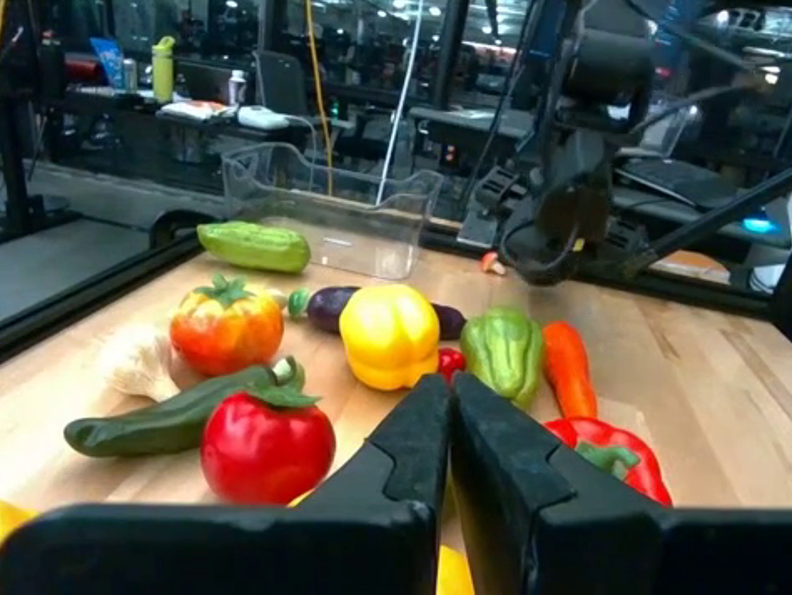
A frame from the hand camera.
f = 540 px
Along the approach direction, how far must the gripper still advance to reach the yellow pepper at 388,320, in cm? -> 28.2
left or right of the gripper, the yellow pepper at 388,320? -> left
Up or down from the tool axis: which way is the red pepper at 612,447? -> down
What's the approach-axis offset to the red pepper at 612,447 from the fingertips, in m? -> 0.135
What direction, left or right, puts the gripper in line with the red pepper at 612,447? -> right
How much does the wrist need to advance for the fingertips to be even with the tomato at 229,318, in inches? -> 10.4
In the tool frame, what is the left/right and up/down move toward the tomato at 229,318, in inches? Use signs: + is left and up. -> [5.2, -3.5]
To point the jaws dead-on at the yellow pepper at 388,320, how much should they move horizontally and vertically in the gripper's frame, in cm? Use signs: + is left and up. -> [2.0, -9.8]
